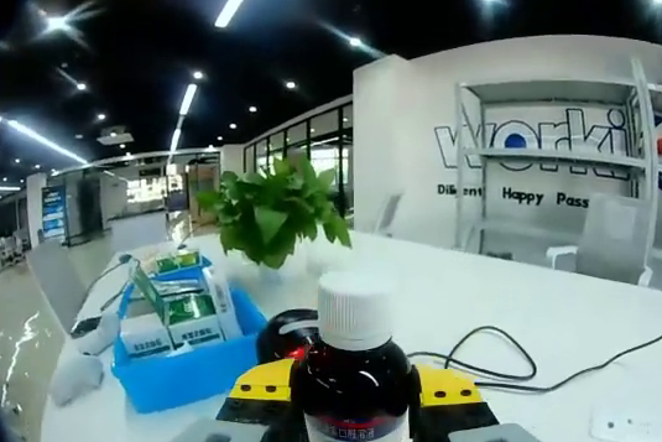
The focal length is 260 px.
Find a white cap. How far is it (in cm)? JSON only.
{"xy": [355, 299], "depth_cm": 8.0}
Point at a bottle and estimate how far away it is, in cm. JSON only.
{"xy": [352, 379], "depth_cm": 8.0}
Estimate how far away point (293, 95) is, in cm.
397.0
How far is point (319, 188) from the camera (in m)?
0.606
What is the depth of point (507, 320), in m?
0.421
